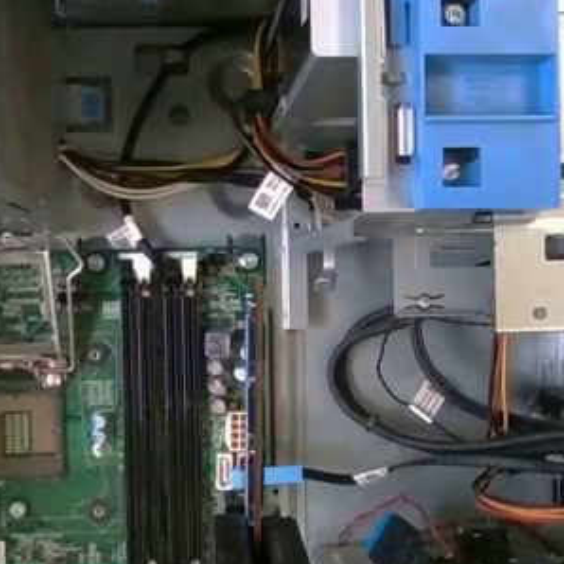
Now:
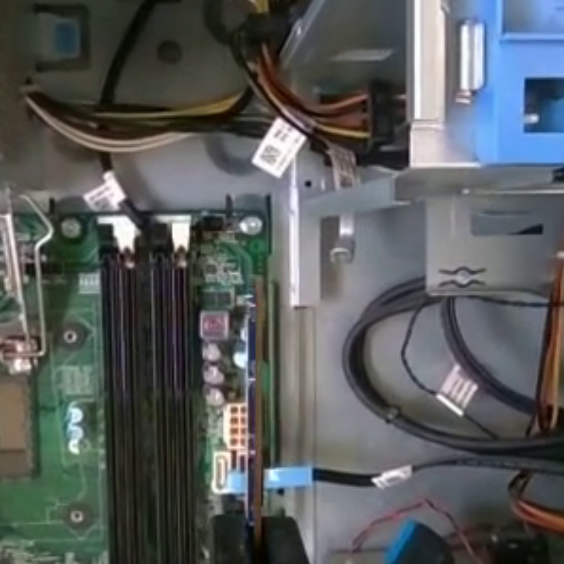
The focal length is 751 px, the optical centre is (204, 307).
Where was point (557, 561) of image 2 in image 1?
[516, 549]
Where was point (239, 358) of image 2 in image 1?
[239, 373]
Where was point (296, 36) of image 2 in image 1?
[282, 108]
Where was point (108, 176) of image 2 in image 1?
[128, 219]
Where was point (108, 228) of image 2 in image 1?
[128, 262]
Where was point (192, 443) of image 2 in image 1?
[198, 447]
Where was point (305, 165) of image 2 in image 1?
[293, 210]
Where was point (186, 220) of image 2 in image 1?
[193, 256]
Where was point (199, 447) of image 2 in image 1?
[205, 450]
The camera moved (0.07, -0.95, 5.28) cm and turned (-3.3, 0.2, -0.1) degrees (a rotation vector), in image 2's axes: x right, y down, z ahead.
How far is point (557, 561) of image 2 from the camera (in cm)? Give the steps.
Same point in image 1: (516, 549)
Lens distortion: small
Corrected for the turn = (516, 549) rotated by (3.3, -0.2, 0.1) degrees = (507, 502)
Shift in y = 502 − 561 = -59 px
Pixels from centre = 502 − 307 = 195 px
Depth = (focal length × move down − pixels from centre × move ahead) / shift = (751 × (-0.95) − 195 × 5.28) / (-59) = (-713.45 − 1029.6) / (-59) = -1743.05 / (-59) = 29.5 cm
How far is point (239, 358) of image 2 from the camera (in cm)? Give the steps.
Same point in image 1: (239, 373)
Lens distortion: small
Corrected for the turn = (239, 373) rotated by (3.3, -0.2, 0.1) degrees = (236, 330)
Shift in y = 330 − 358 = -28 px
Pixels from centre = 330 − 307 = 23 px
Depth = (focal length × move down − pixels from centre × move ahead) / shift = (751 × (-0.95) − 23 × 5.28) / (-28) = (-713.45 − 121.44) / (-28) = -834.89 / (-28) = 29.8 cm
